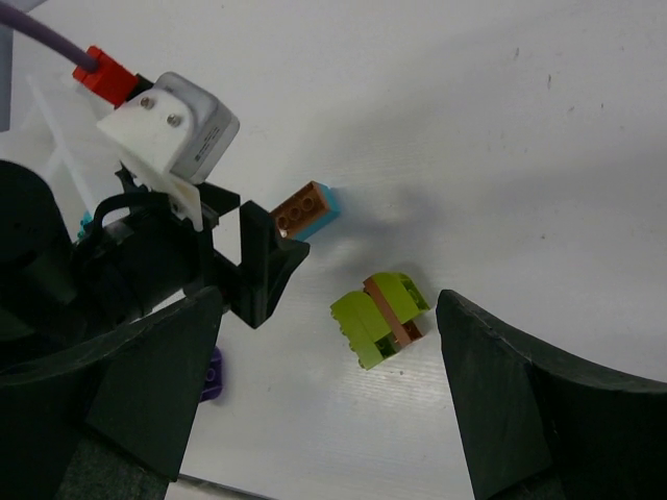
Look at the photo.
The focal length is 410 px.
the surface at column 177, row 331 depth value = 115 millimeters.
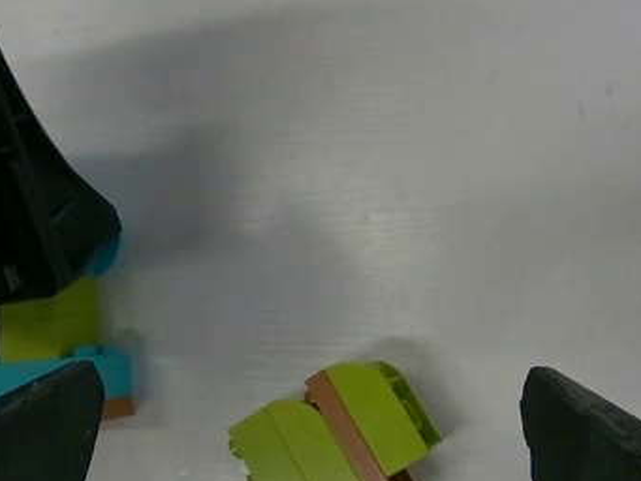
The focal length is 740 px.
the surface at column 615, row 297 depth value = 281 millimeters.
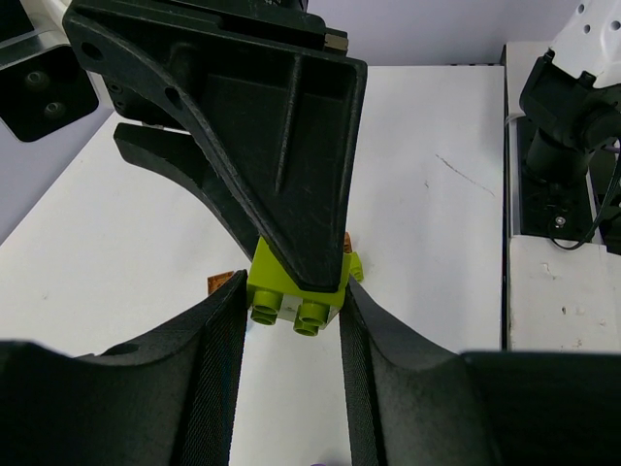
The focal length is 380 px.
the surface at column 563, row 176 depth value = 424 millimeters.
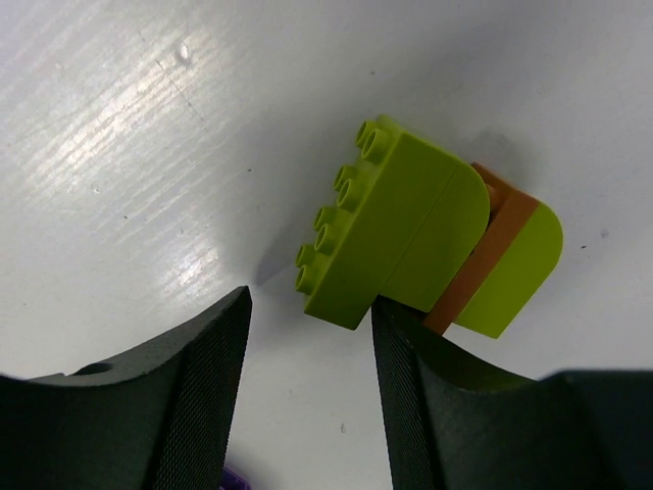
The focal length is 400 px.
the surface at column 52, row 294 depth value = 154 millimeters.
